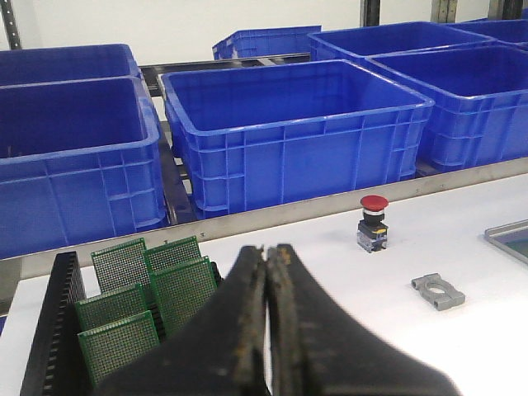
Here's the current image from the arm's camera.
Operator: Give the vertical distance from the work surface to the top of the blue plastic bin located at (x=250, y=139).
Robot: 8.3 in
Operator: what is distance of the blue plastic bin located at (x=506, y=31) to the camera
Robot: 55.2 in
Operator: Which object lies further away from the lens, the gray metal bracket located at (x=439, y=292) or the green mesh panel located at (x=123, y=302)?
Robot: the gray metal bracket
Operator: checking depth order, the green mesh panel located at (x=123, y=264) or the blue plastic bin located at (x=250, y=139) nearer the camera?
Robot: the green mesh panel
